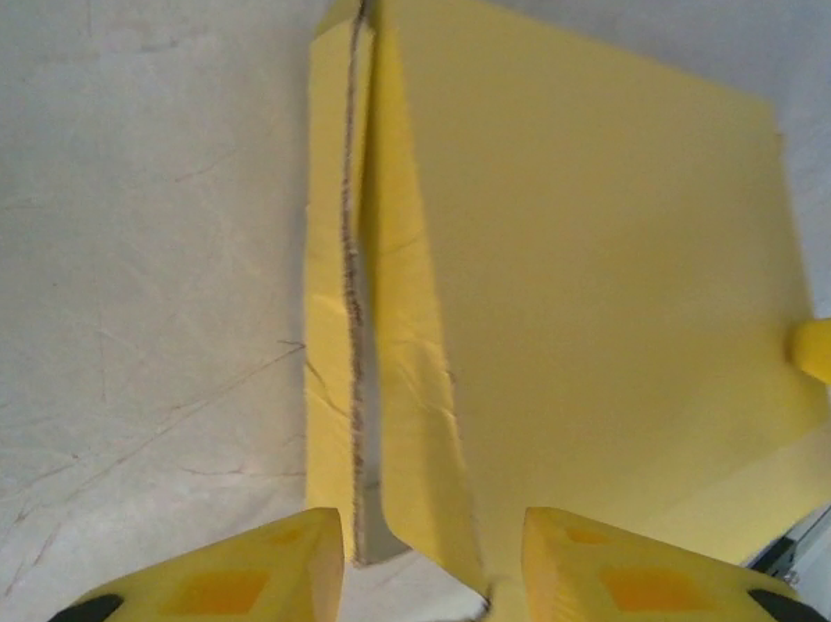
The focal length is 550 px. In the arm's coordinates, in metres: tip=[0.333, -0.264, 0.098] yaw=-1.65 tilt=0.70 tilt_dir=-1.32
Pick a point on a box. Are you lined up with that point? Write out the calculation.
Box: pixel (589, 274)
Where the gripper would land if it went straight down: (257, 404)
Gap right in the image ≈ 0.071 m
Gap up in the image ≈ 0.036 m
Image right, in the arm's axes = (cos(yaw), sin(yaw)) = (cos(-1.65), sin(-1.65)) = (-0.079, -0.997)
Image up, in the arm's axes = (-sin(yaw), cos(yaw)) = (0.997, -0.079)
Move = gap right × image right + gap up × image up = 0.071 × (-0.079, -0.997) + 0.036 × (0.997, -0.079) = (0.030, -0.074) m
Goal = tip + move = (0.333, -0.264) + (0.030, -0.074) = (0.363, -0.338) m
Length of the move = √(0.030² + (-0.074)²) = 0.080 m
Lined up (within 0.02 m)? 0.080 ≥ 0.02, so no
